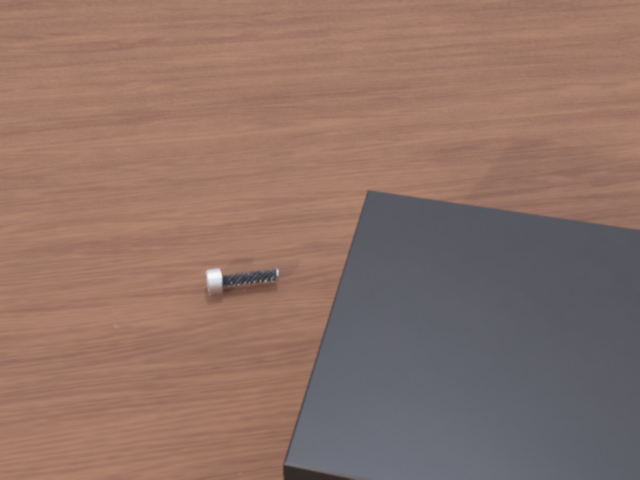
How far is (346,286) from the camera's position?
32.1cm

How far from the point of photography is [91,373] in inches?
15.97

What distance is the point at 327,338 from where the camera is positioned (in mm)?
298

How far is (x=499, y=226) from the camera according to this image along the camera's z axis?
0.353 metres

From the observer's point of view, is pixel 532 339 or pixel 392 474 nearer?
pixel 392 474

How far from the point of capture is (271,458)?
0.368 meters

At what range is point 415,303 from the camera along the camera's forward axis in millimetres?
314

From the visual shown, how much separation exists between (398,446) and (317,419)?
29 mm

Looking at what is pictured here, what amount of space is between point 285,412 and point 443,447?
0.141 metres

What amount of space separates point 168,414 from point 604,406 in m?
0.209

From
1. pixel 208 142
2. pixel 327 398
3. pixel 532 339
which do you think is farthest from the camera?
pixel 208 142

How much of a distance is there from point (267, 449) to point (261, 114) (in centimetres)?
30.9

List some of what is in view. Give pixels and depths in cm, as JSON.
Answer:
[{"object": "bolt", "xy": [237, 279], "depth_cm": 44.9}]

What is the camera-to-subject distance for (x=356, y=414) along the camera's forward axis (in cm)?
27.1

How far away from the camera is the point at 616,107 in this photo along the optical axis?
626mm

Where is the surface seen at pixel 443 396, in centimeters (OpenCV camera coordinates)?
(4.4, 5.5, 27.8)

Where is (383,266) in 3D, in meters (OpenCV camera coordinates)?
(0.027, 0.011, 0.331)

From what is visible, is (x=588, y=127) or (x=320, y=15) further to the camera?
(x=320, y=15)
